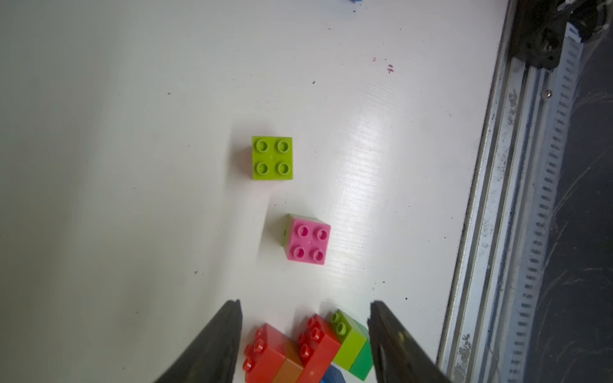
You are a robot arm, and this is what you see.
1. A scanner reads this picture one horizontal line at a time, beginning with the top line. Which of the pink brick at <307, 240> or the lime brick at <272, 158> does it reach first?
the lime brick
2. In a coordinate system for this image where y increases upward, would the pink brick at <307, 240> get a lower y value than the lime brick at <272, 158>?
yes
